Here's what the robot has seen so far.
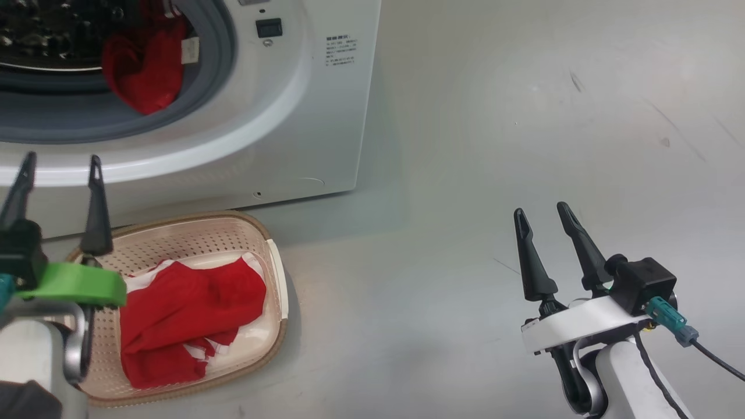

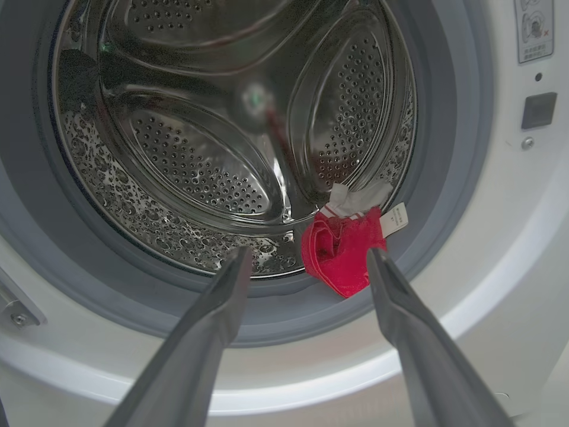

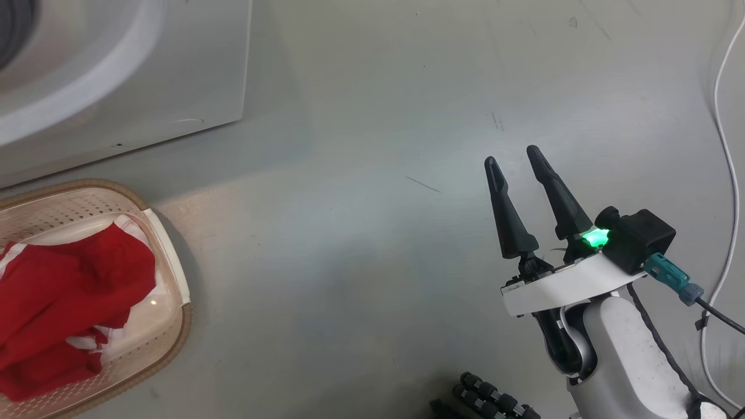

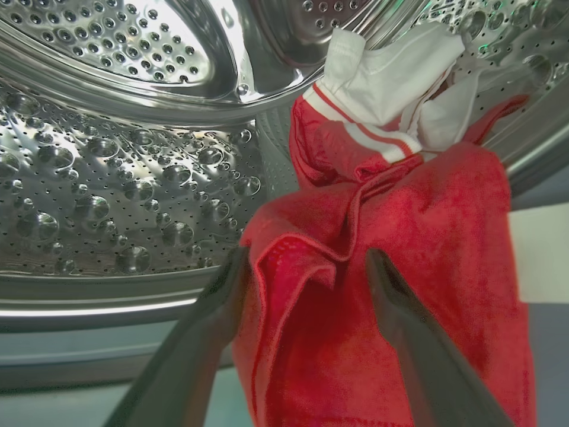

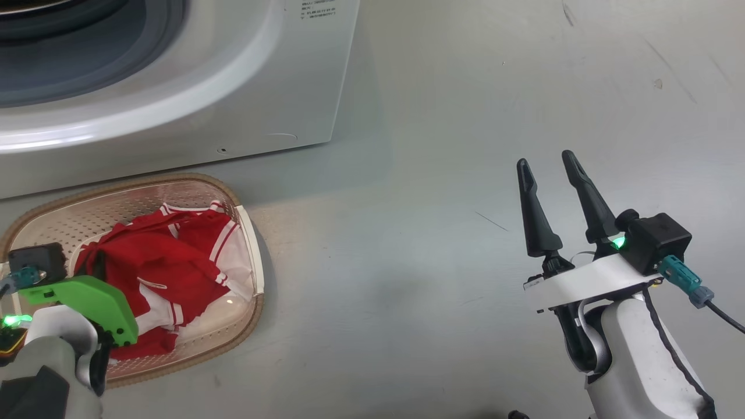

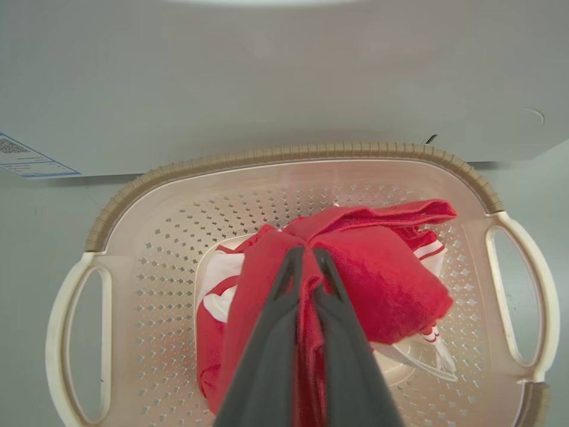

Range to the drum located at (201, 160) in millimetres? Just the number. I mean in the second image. 488
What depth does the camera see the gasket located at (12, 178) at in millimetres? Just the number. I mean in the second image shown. 169
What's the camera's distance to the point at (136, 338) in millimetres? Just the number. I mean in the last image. 224
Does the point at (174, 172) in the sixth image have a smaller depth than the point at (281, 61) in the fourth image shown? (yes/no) Yes.
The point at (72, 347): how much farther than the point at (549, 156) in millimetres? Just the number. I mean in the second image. 55
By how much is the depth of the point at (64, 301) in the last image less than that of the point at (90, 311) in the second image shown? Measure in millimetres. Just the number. 44
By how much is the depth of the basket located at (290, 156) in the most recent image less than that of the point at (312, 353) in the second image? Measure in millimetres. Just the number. 58
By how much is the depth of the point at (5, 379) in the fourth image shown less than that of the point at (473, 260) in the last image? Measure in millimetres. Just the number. 87
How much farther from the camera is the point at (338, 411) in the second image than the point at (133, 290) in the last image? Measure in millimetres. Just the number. 50
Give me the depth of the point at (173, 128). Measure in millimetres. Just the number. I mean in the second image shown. 461
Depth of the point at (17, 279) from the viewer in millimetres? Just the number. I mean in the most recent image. 329
